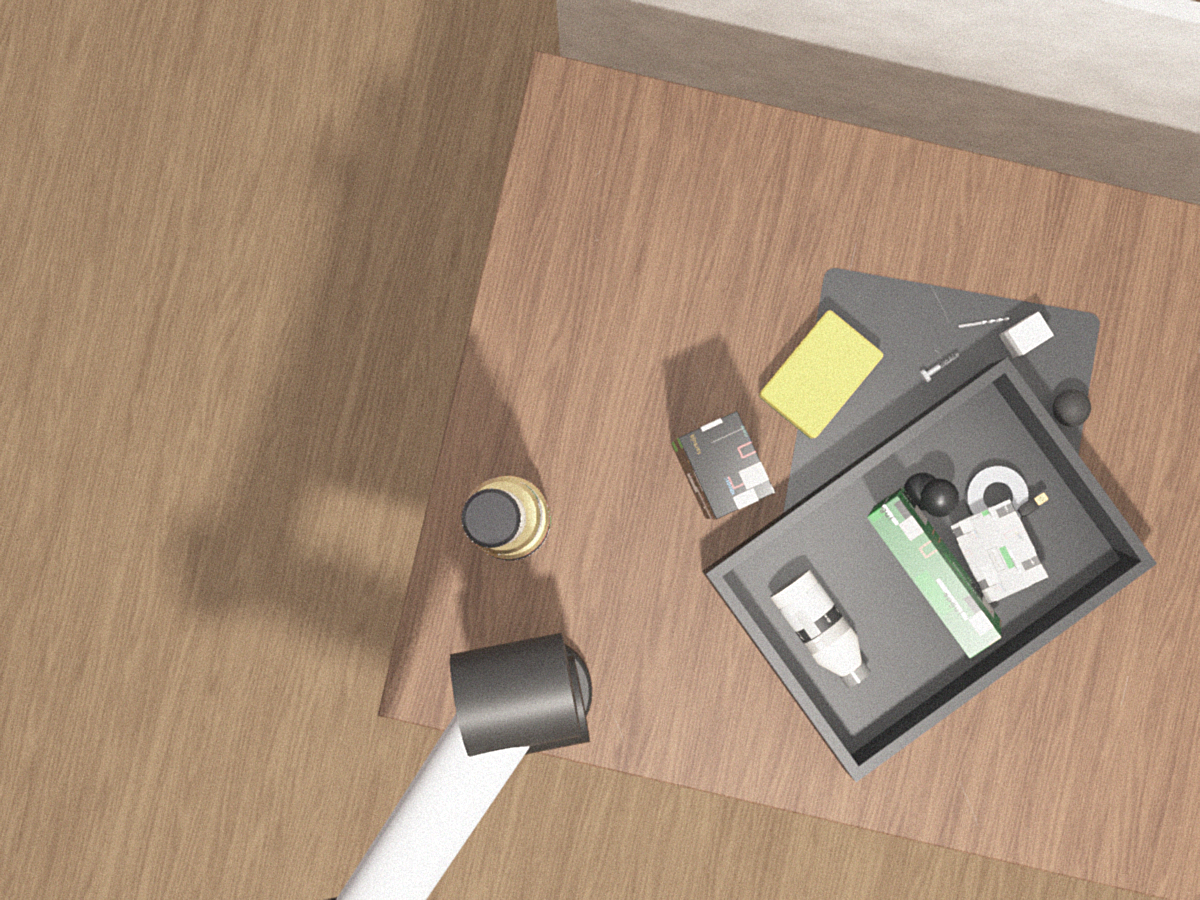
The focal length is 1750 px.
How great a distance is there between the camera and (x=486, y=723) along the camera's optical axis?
4.505 ft

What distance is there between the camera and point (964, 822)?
1854mm

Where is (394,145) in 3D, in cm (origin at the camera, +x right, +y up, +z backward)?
(-31.8, 47.1, -271.1)

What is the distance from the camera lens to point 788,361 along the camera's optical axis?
1834 mm

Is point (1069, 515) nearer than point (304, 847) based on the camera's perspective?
Yes

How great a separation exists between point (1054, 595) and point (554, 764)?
1.044 m

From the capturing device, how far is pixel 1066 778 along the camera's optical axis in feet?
6.089

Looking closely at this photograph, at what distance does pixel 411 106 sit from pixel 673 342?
101.3 cm

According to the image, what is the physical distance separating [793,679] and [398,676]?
0.417 metres

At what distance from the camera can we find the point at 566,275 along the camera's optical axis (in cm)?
187.0

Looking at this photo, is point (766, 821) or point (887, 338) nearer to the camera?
point (887, 338)

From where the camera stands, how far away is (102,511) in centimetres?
268.9

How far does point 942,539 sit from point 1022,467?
0.115m

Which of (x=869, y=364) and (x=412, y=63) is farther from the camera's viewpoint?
(x=412, y=63)

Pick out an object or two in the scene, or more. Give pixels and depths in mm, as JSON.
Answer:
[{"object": "box", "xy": [999, 551], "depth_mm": 1807}, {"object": "ball", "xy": [1071, 408], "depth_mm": 1829}]

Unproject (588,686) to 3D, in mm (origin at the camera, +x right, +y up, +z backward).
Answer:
(-12, -246, -1821)

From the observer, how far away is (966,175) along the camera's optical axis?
1877mm

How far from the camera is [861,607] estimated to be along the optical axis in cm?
185.6
